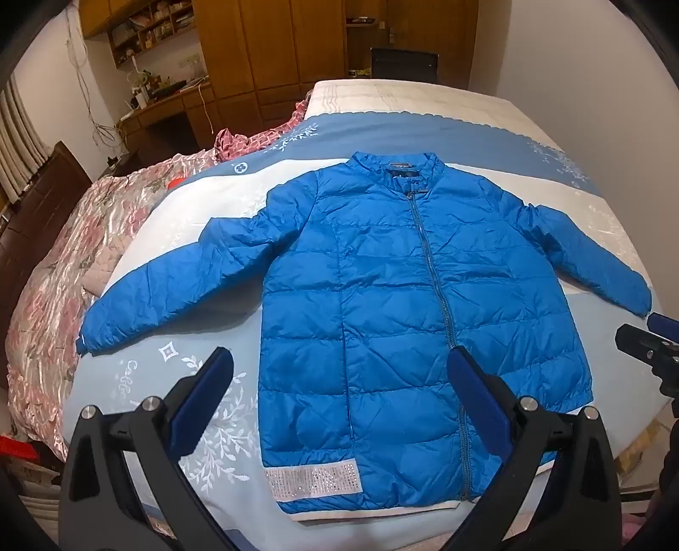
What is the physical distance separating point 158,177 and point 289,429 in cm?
155.4

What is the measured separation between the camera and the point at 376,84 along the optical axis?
880 mm

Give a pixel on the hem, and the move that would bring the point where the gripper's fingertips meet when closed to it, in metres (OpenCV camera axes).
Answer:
(314,479), offset (-0.026, 0.164, 0.071)

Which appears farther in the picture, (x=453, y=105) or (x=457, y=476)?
(x=453, y=105)

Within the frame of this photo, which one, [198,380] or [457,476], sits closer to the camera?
[198,380]

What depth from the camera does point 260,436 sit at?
22.3 centimetres

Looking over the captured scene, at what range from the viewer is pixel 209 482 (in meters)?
0.214

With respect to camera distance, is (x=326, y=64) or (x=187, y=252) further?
(x=326, y=64)

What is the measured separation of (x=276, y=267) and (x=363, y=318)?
13.9cm

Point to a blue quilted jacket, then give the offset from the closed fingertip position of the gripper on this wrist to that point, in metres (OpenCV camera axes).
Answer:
[382,297], offset (0.051, -0.012, 0.186)

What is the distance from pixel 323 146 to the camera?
21.94 inches

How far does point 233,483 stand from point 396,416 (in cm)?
21.0

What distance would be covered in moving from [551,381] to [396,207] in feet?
1.181

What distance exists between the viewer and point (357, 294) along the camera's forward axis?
32.2 cm

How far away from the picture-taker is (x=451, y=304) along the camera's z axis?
0.305 meters

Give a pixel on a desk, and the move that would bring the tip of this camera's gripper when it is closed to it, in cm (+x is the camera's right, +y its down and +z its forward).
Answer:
(170,106), offset (-151.1, -156.6, 143.1)

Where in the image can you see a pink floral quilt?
[77, 263]

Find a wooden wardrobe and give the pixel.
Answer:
[276,47]

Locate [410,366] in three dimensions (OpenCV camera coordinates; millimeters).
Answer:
(76, 96, 269)

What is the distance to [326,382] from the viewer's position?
0.884 ft

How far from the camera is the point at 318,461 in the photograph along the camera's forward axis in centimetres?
21.7

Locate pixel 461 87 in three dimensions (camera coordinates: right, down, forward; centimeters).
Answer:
(131.7, -209.7, 205.1)
